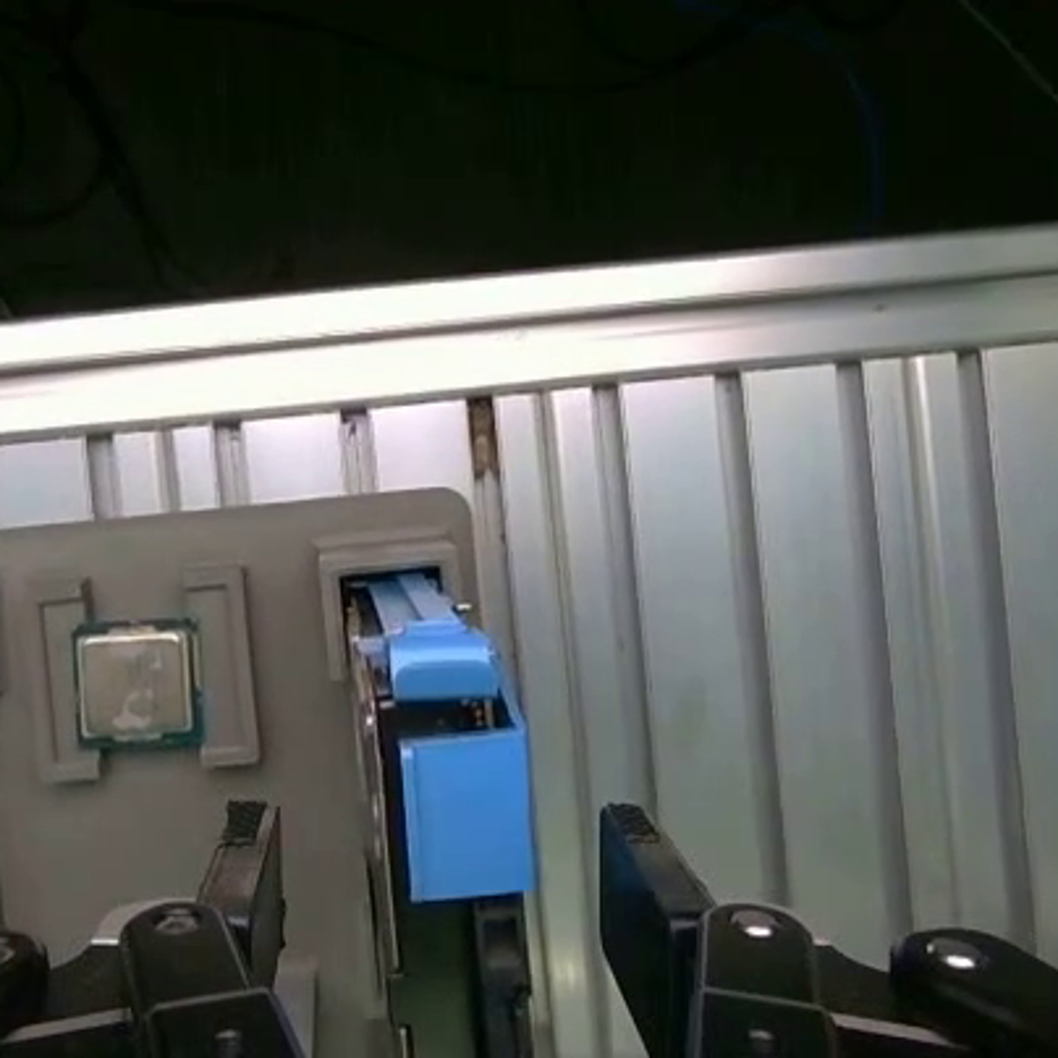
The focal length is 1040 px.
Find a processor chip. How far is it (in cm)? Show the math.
Pixel: (134, 666)
Opposite edges: (137, 624), (137, 745)
Size in pixels = 745 - 624 = 121 px
Real size ~ 3.6 cm
Distance = focal length * real size / size in pixels = 1040 * 3.6 / 121 = 30.9 cm
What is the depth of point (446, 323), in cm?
32.4
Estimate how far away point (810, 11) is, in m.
1.154
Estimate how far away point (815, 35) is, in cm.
115.5
